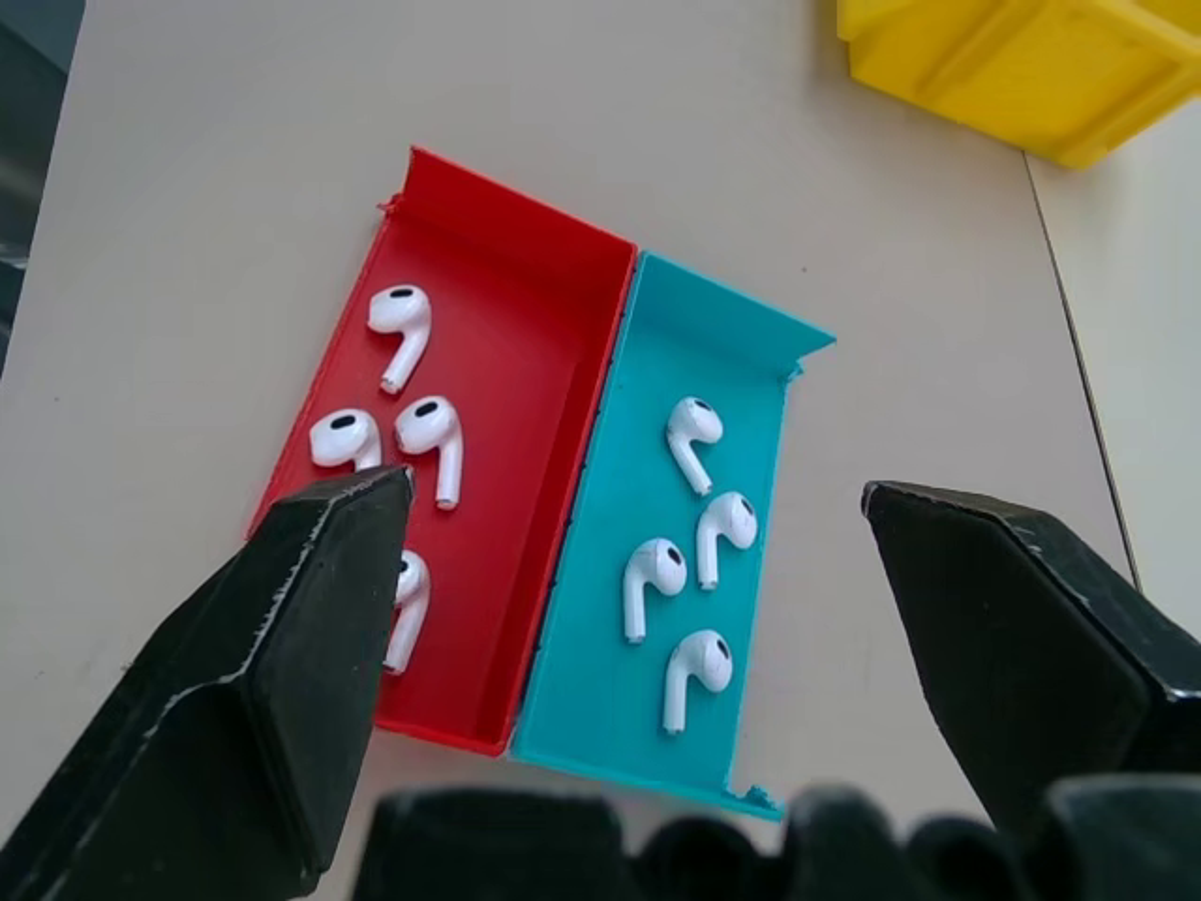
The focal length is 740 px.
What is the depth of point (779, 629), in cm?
23.2
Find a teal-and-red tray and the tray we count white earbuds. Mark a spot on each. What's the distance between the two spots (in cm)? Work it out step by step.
Teal-and-red tray: pixel (605, 355), depth ≈ 21.1 cm
Tray we count white earbuds: pixel (650, 687), depth ≈ 21.2 cm
Gap in the image plane ≈ 9.6 cm
Depth gap = 21.2 - 21.1 = 0.1 cm
Straight-line distance = √(gap in the image plane² + depth gap²) = √(9.6² + 0.1²) = 9.6 cm
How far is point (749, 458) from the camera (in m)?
0.249
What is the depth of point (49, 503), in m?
0.172
